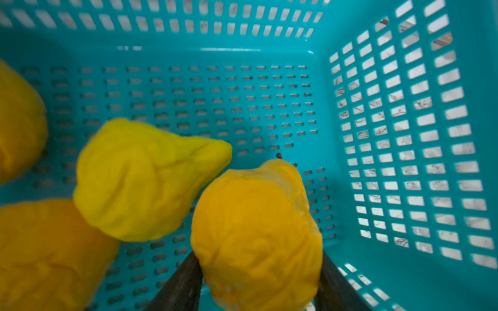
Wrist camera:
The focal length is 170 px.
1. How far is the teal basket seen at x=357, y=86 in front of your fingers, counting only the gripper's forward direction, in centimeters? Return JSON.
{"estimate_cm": 10.8}
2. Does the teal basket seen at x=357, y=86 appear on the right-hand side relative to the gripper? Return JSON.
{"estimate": true}
